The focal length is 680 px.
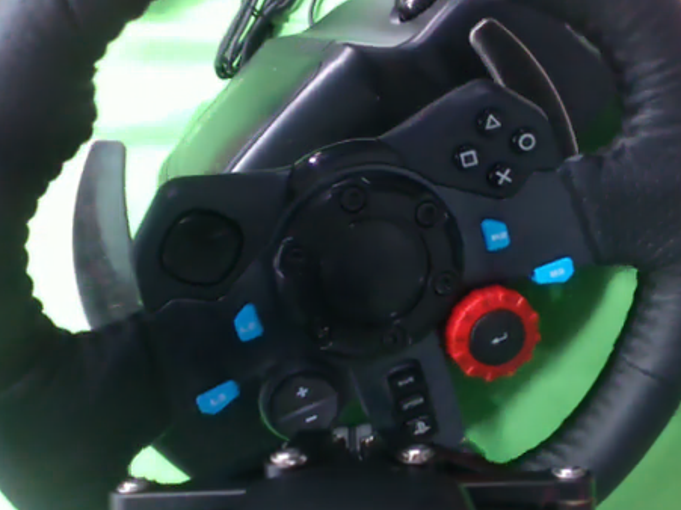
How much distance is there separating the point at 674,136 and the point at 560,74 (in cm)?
7.4

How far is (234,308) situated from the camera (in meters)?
0.22

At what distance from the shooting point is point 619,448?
0.809ft

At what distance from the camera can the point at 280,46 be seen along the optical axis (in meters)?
0.38

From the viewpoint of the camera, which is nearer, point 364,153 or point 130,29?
point 364,153

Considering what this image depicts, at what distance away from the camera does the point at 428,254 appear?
0.747ft

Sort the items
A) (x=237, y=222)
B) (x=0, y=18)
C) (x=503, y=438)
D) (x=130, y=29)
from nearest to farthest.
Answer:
(x=0, y=18) → (x=237, y=222) → (x=503, y=438) → (x=130, y=29)

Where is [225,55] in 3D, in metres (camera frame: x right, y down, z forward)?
(-0.081, -0.142, 0.485)

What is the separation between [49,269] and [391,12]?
0.35 metres

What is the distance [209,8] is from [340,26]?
20.5 centimetres

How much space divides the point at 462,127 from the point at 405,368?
0.09 meters

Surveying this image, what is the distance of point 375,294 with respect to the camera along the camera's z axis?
0.23 metres

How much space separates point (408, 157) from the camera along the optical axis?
22.3cm

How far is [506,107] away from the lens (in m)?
0.22

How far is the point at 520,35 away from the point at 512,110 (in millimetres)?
69

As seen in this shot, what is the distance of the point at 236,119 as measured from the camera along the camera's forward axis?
0.33m

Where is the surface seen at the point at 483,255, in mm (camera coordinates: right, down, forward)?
(50, 0, 235)

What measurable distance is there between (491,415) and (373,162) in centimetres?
20.7

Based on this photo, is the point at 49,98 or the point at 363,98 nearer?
the point at 49,98

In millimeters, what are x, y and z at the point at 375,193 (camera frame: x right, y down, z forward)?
(11, -20, 220)

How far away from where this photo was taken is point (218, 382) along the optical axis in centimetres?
22.4

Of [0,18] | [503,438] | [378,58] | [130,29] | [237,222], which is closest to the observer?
[0,18]

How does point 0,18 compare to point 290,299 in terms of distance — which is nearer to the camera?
point 0,18
